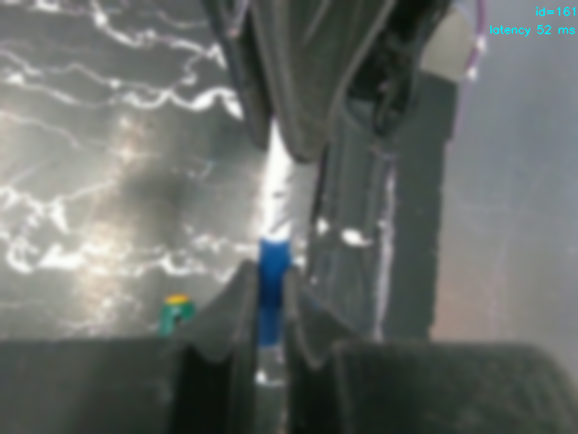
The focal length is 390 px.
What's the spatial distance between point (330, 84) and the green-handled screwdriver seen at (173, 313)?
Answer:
19.7 cm.
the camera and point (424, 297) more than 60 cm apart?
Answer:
No.
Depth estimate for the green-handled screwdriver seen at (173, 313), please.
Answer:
26.2 cm.
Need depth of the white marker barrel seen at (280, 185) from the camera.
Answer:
13.4 cm.
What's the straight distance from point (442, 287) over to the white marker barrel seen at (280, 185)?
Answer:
27.4 cm.
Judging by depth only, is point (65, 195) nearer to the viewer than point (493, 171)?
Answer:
Yes.
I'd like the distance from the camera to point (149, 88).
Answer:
31.0 cm.
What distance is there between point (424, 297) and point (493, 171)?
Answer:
15.2 cm.
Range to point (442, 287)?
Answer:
35.6 cm.
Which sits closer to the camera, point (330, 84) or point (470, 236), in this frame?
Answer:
Point (330, 84).
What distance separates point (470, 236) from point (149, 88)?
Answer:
31.6 cm.
